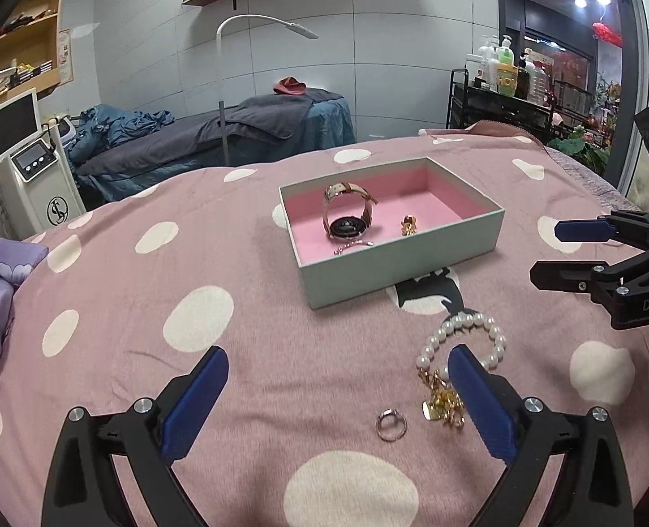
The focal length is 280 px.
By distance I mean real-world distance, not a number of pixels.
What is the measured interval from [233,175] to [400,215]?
0.993 ft

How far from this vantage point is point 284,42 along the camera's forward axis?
1126mm

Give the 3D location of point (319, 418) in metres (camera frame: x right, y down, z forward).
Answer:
(-0.004, 0.094, 0.148)

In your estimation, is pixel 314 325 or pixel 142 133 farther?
pixel 142 133

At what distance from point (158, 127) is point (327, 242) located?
5.371 ft

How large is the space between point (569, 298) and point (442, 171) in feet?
0.674

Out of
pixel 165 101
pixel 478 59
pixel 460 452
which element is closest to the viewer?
pixel 460 452

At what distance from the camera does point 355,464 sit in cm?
12.1

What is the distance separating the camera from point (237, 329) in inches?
8.12

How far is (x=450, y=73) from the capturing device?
1.011 meters

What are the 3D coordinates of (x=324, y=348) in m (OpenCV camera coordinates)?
(-0.001, 0.061, 0.192)

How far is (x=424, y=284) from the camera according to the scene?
231 mm

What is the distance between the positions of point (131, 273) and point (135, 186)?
43.08 inches

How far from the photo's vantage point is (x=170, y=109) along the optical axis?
5.026ft

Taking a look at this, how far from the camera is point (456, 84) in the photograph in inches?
36.14

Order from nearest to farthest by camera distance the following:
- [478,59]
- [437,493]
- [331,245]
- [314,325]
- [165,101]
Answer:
[437,493] < [314,325] < [331,245] < [478,59] < [165,101]

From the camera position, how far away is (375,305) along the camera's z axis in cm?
22.3

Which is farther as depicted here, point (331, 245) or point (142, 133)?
point (142, 133)

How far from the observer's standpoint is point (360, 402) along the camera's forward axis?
0.511 ft

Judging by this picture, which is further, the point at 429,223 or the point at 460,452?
the point at 429,223

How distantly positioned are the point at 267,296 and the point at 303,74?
145.1cm

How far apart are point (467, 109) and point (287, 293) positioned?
90.6cm

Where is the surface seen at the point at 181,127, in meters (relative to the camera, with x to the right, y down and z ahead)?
(-0.720, -0.677, 1.118)
